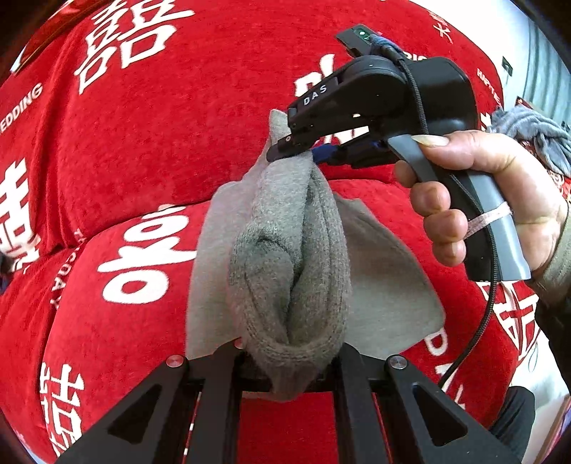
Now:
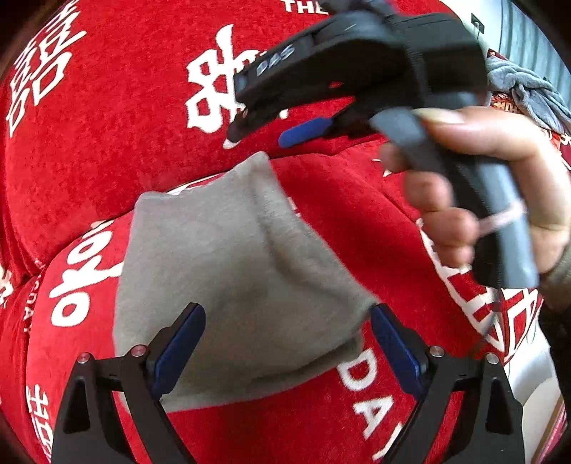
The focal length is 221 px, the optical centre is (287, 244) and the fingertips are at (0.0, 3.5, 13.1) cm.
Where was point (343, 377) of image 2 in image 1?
[428, 345]
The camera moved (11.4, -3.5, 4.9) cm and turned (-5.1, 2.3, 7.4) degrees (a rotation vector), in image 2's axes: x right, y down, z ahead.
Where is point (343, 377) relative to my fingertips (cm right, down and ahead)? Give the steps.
Same point in image 1: (428, 345)
Lens distortion: too large to triangulate
Depth ≈ 15.4 cm
Right of the camera ≈ 4.6 cm
Down from the camera ≈ 11.0 cm
Offset = (right, down, depth) - fingertips = (4.6, 11.0, 15.4) - (0.0, 3.5, 13.1) = (4.6, 7.5, 2.3) cm
Between the fingers? no
